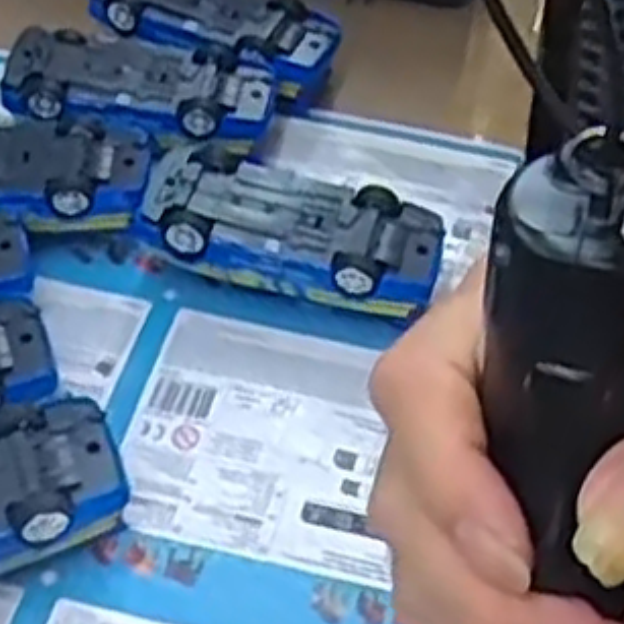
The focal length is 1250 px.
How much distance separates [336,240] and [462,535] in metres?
0.29

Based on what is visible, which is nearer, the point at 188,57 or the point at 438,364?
the point at 438,364

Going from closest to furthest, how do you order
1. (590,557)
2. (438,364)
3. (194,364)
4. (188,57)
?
(590,557), (438,364), (194,364), (188,57)

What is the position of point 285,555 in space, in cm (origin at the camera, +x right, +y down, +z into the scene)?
(-1.0, 8.9, 47.5)

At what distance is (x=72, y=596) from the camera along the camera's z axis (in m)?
0.46

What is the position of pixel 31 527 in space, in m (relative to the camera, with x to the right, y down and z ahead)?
(-0.096, 0.073, 0.437)

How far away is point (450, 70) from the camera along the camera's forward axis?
29.22 inches

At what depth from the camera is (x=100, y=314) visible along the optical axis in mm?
547

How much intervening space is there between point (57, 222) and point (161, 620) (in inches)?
7.25

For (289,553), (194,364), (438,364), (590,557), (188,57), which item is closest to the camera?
(590,557)

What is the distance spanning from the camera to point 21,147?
1.846ft

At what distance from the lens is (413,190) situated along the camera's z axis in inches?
24.39

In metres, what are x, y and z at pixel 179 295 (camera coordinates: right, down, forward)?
(-0.059, -0.008, 0.555)

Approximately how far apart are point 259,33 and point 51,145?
130 millimetres

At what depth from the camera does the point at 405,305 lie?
0.53 m

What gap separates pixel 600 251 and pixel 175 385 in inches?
12.76

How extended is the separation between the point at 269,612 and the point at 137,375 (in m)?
0.12

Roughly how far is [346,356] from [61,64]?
20.5 cm

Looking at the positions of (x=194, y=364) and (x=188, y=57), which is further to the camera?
(x=188, y=57)

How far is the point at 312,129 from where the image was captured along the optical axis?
646 mm

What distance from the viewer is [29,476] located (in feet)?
1.46

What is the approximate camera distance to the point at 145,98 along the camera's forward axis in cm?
59.4
